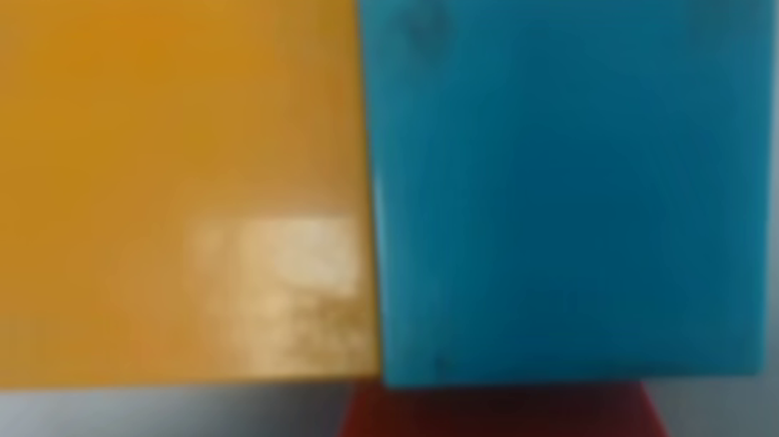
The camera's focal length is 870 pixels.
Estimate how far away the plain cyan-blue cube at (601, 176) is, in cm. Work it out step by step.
Real size ≈ 3.6 cm
Endpoints: (373, 182), (767, 173)
Size in pixels = √((767 − 373)² + (182 − 173)²) = 394 px
Depth = focal length × real size / size in pixels = 870 × 3.6 / 394 = 7.9 cm
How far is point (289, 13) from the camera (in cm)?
8.0
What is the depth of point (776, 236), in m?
0.127
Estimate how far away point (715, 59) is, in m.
0.079
